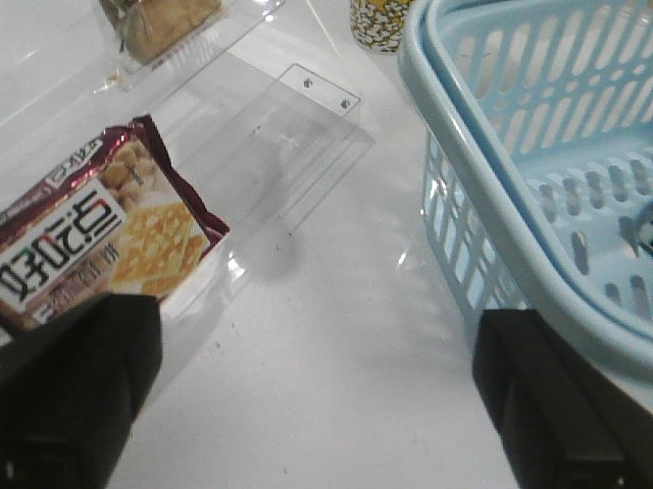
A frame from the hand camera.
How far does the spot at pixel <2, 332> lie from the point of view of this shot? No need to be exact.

roughly 29 cm

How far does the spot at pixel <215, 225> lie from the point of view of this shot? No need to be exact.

roughly 39 cm

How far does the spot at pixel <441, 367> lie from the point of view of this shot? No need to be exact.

roughly 35 cm

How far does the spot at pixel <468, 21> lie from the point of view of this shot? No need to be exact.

roughly 29 cm

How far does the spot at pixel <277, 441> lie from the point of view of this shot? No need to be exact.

roughly 33 cm

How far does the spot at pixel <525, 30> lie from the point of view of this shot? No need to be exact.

roughly 32 cm

